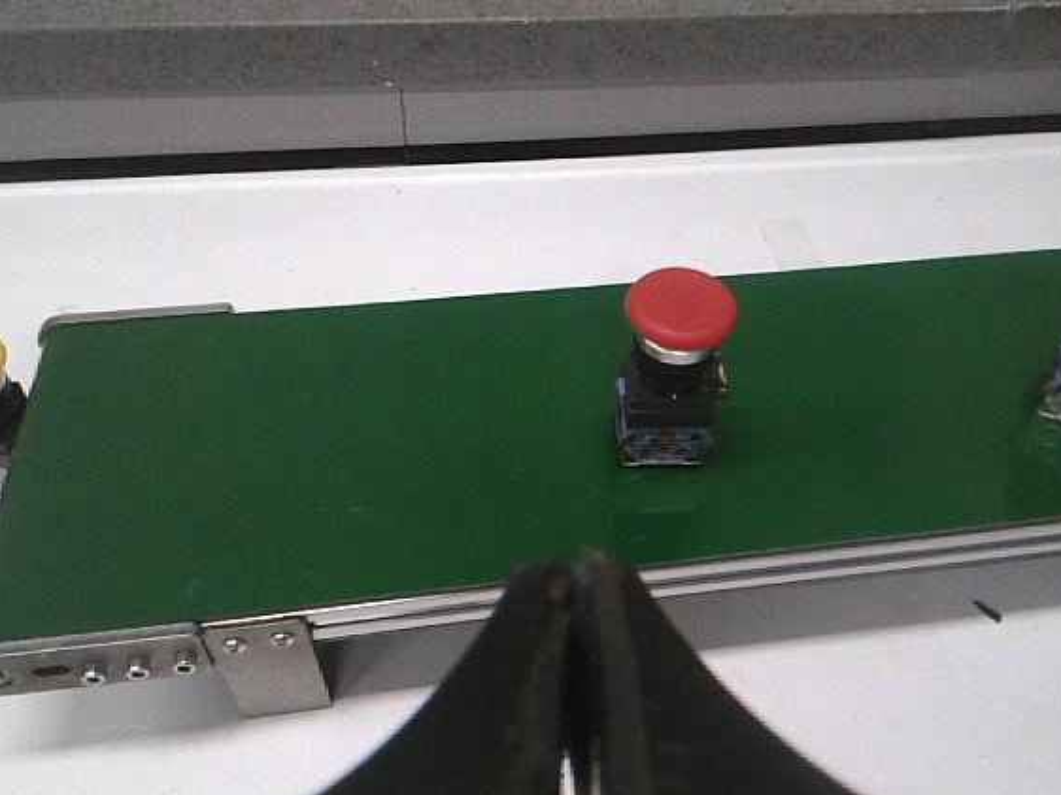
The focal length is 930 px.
Looking at this photo, what's the depth of the red button? Round it. -> 32cm
Give me the width of the red button, please. Round it. -> 4cm
